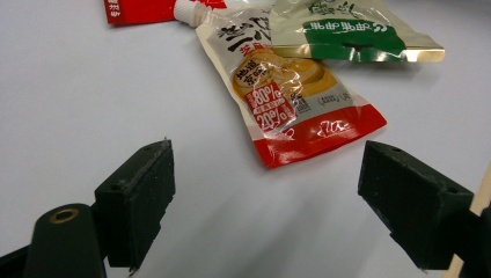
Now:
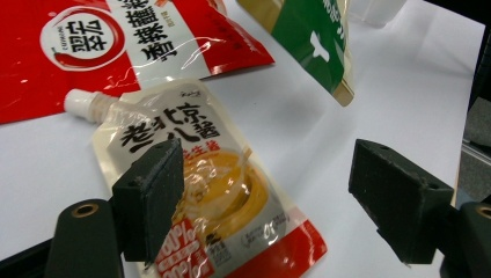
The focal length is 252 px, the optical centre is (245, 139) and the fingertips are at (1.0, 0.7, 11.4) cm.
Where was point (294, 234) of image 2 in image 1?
[359, 108]
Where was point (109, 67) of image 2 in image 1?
out of view
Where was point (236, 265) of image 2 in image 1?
[314, 115]
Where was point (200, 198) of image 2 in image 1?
[285, 70]
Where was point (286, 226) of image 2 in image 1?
[353, 102]
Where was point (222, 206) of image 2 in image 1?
[302, 78]
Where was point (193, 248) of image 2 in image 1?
[280, 102]
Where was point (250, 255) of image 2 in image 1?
[325, 110]
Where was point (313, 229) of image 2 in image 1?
[374, 110]
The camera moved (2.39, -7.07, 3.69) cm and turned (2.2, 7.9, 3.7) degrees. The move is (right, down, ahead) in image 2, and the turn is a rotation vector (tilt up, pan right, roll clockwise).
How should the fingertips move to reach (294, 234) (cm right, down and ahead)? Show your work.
Same point in image 1: (359, 108)
Lens distortion: small
Corrected for the turn = (359, 108) rotated by (-2.2, -7.9, -3.7) degrees = (317, 113)
Disparity in y = 113 − 234 = -121 px
Pixels from centre = 113 − 139 = -26 px
Depth = (focal length × move down − pixels from centre × move ahead) / disparity = (252 × (-7.07) − (-26) × 3.69) / (-121) = (-1781.64 − (-95.94)) / (-121) = -1685.7 / (-121) = 13.9 cm
Right of the camera = (x − centre x) × depth / focal length = (294 − 245) × 13.9 / 252 = 2.7 cm
Down from the camera = (y − centre y) × depth / focal length = (234 − 139) × 13.9 / 252 = 5.2 cm
From the fingertips = (right, down, depth) − fingertips = (2.7, 5.2, 13.9) − (1.0, 0.7, 11.4) = (1.7, 4.5, 2.5) cm
Between the fingers? no
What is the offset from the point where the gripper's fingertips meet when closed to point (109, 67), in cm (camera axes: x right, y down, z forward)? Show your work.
Same point in image 1: out of view, so can't triangulate
Depth ≈ 19.8 cm
Right of the camera = (x − centre x) × depth / focal length = (109 − 245) × 19.8 / 252 = -10.7 cm
Down from the camera = (y − centre y) × depth / focal length = (67 − 139) × 19.8 / 252 = -5.7 cm
From the fingertips = (right, down, depth) − fingertips = (-10.7, -5.7, 19.8) − (1.0, 0.7, 11.4) = (-11.7, -6.4, 8.4) cm
Between the fingers? no
